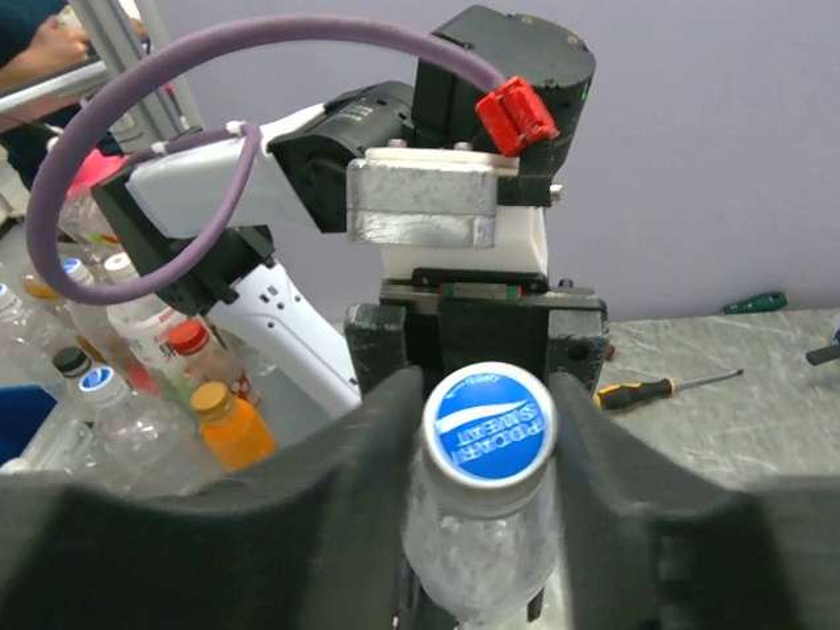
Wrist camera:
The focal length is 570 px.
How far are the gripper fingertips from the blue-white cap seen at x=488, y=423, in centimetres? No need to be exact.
3 cm.
